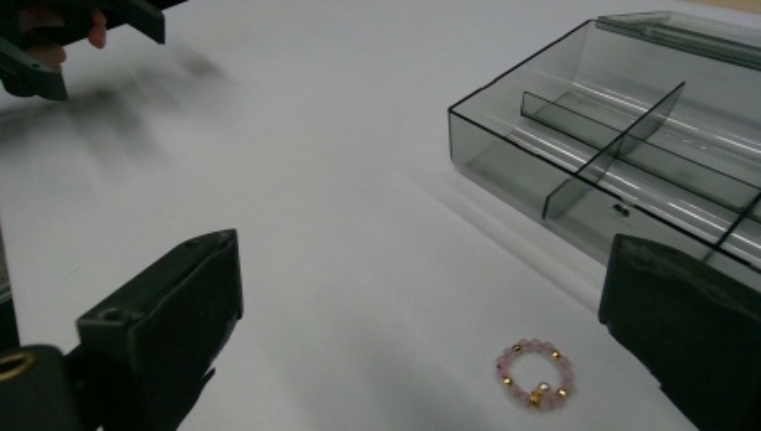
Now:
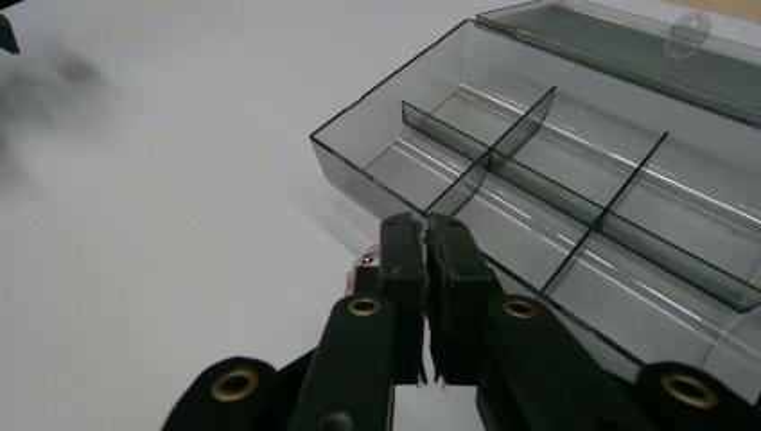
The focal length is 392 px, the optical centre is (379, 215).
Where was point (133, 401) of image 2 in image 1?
[264, 344]
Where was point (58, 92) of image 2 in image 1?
[184, 84]
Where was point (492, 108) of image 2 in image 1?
[609, 106]
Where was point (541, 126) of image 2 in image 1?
[663, 123]
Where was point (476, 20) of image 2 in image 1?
[599, 20]
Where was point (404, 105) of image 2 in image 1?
[526, 94]
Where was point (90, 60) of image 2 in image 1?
[211, 59]
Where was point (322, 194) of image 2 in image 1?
[440, 174]
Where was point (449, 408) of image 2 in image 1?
[596, 375]
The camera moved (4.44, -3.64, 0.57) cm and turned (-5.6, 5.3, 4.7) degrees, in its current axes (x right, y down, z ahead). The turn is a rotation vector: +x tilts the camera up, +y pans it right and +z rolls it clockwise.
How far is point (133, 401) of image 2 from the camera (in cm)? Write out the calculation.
Same point in image 1: (264, 344)
Lens distortion: small
Corrected for the turn = (264, 344) rotated by (5.6, -5.3, -4.7) degrees = (237, 316)
Disparity in x = 237 - 133 = 104 px
Pixels from centre = 237 - 379 = -142 px
Depth = (focal length * move right - pixels from centre * move ahead) / disparity = (392 * 4.44 - (-142) * 0.57) / 104 = (1740.48 - (-80.94)) / 104 = 1821.42 / 104 = 17.5 cm
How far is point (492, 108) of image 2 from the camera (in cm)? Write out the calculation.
Same point in image 1: (609, 106)
Lens distortion: small
Corrected for the turn = (609, 106) rotated by (5.6, -5.3, -4.7) degrees = (559, 53)
Disparity in x = 559 - 492 = 67 px
Pixels from centre = 559 - 379 = 180 px
Depth = (focal length * move right - pixels from centre * move ahead) / disparity = (392 * 4.44 - 180 * 0.57) / 67 = (1740.48 - 102.6) / 67 = 1637.88 / 67 = 24.4 cm
